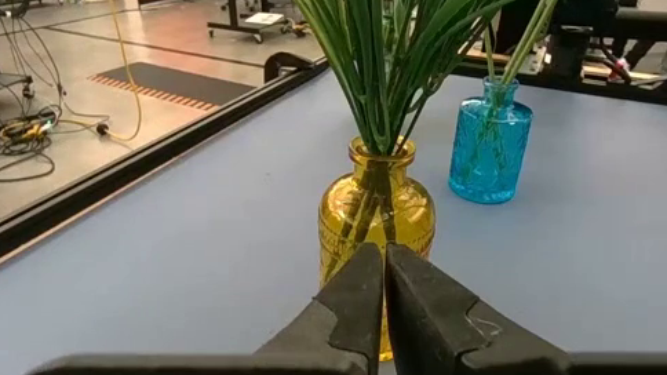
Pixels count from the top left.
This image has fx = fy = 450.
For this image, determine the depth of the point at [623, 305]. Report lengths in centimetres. around 29.7 centimetres
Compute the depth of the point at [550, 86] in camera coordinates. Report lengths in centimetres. around 67.0 centimetres
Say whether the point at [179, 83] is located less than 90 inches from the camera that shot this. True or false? false
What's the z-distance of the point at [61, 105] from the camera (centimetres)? around 282.4 centimetres
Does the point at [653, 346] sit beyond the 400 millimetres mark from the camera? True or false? false
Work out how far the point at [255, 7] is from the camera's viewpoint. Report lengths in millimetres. around 4623 millimetres
